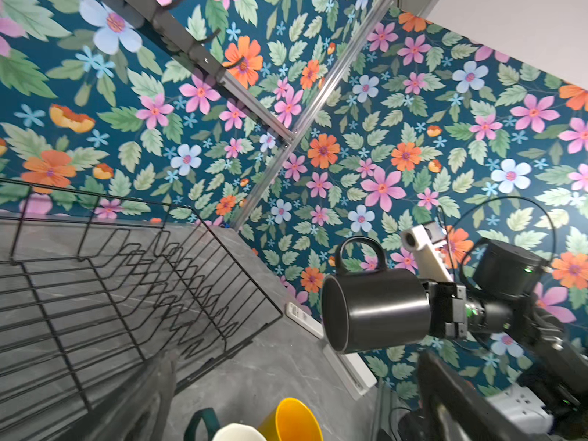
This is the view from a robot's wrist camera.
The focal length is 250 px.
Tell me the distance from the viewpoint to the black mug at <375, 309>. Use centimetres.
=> About 24.6 centimetres.
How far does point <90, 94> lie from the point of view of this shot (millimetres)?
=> Somewhere near 434 millimetres.
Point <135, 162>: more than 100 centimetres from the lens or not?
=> No.
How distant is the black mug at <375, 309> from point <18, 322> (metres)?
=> That's roughly 0.432 metres.
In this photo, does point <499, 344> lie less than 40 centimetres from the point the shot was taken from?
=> No.
